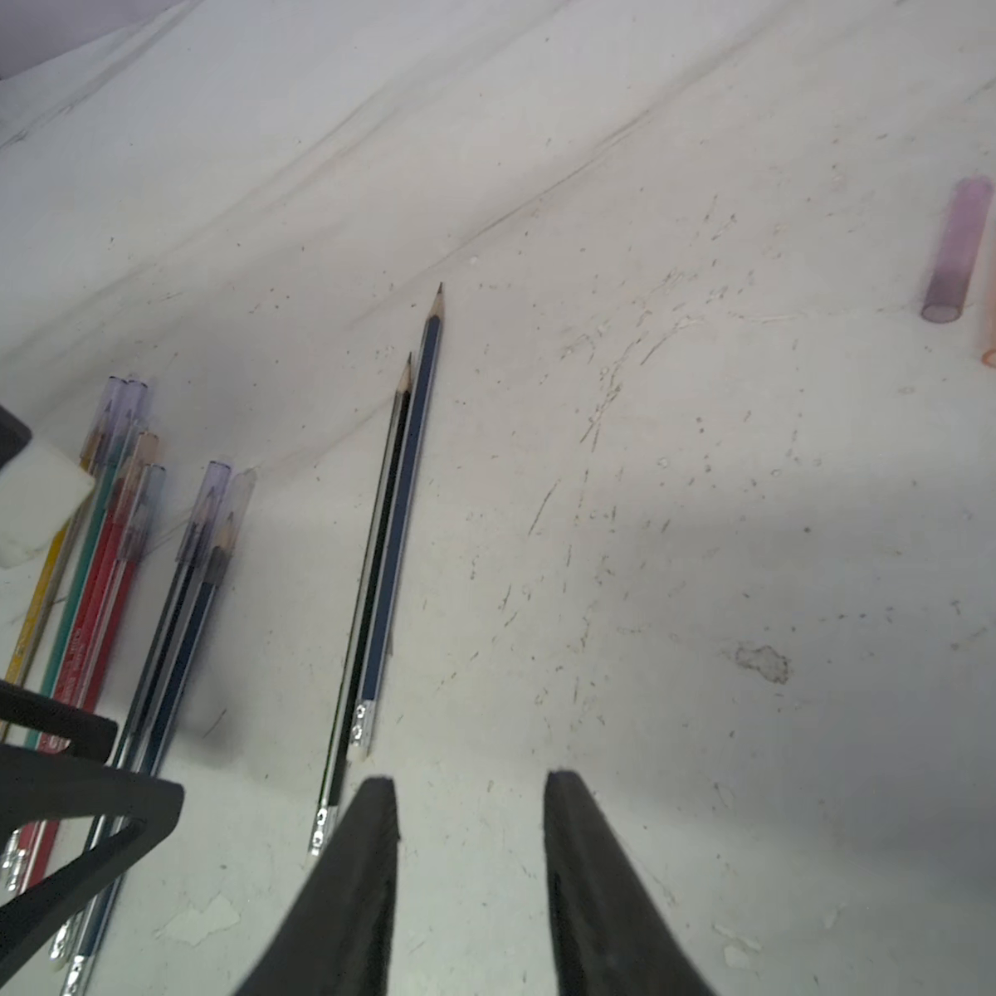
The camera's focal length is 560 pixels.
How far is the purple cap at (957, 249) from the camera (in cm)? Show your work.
Actual span ≈ 5.2 cm
Endpoints: (938, 323), (977, 175)
Apparent span = sqrt((977 - 938)^2 + (323 - 175)^2) = 153 px
Depth = focal length * actual span / apparent span = 560 * 5.2 / 153 = 19.0 cm
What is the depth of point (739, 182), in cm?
21.9
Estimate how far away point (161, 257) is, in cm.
35.0
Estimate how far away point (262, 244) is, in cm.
31.7
